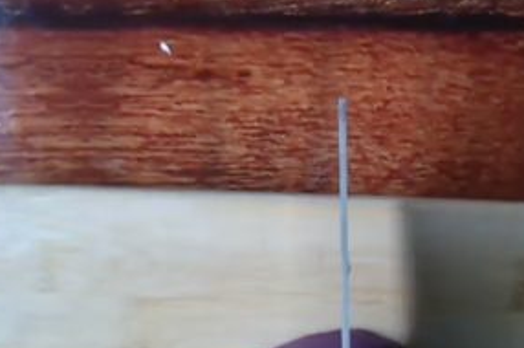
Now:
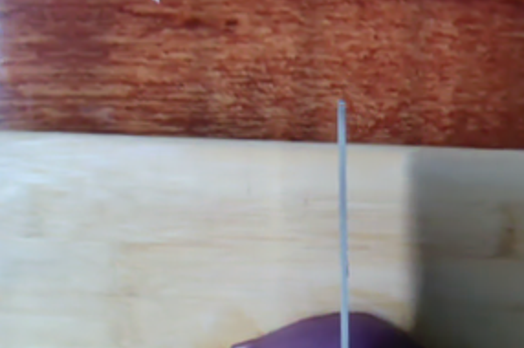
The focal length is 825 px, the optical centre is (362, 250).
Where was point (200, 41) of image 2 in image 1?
[212, 92]
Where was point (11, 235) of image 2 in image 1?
[23, 290]
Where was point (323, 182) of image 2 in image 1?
[337, 236]
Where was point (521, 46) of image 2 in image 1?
out of view
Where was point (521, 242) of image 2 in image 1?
out of view
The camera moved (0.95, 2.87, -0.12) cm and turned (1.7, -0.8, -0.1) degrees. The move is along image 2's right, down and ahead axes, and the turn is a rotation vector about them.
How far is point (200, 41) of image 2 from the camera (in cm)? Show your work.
Same point in image 1: (212, 92)
Lens distortion: small
Without the rotation = (212, 92) rotated by (-1.7, 0.8, 0.1) degrees = (225, 117)
Disparity in y = 117 - 41 = 76 px
Pixels from centre = 117 - 250 = -133 px
Depth = (focal length × move down - pixels from centre × move ahead) / disparity = (825 × 2.87 - (-133) × (-0.12)) / 76 = (2367.75 - 15.96) / 76 = 2351.79 / 76 = 30.9 cm
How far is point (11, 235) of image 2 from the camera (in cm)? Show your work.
Same point in image 1: (23, 290)
Lens distortion: small
Without the rotation = (23, 290) rotated by (-1.7, 0.8, 0.1) degrees = (36, 314)
Disparity in y = 314 - 235 = 79 px
Pixels from centre = 314 - 250 = 64 px
Depth = (focal length × move down - pixels from centre × move ahead) / disparity = (825 × 2.87 - 64 × (-0.12)) / 79 = (2367.75 - (-7.68)) / 79 = 2375.43 / 79 = 30.1 cm
